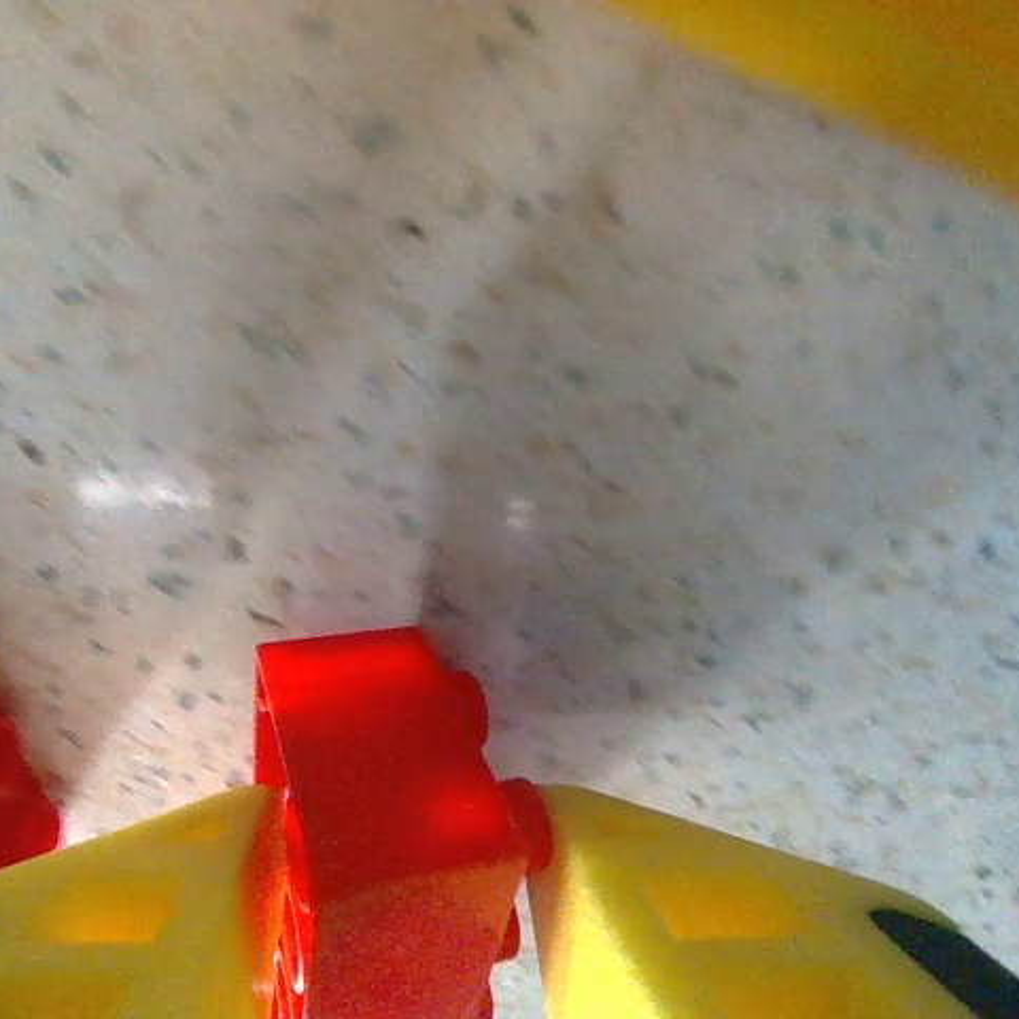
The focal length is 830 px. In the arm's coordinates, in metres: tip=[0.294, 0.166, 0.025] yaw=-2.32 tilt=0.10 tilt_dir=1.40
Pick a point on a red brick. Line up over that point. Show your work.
Red brick: at (368, 744)
Going straight down, the gripper lands at: (404, 826)
Error right in the image ≈ -0.004 m
Error up in the image ≈ 0.013 m
Image right, in the arm's axes = (cos(yaw), sin(yaw)) = (cos(-2.32), sin(-2.32)) = (-0.681, -0.732)
Image up, in the arm's axes = (-sin(yaw), cos(yaw)) = (0.732, -0.681)
Move = error right × image right + error up × image up = -0.004 × (-0.681, -0.732) + 0.013 × (0.732, -0.681) = (0.012, -0.006) m
Goal = tip + move = (0.294, 0.166) + (0.012, -0.006) = (0.306, 0.160) m
Length of the move = √(0.012² + (-0.006)²) = 0.013 m
Already lined up (within 0.02 m)? 0.013 < 0.02, so yes
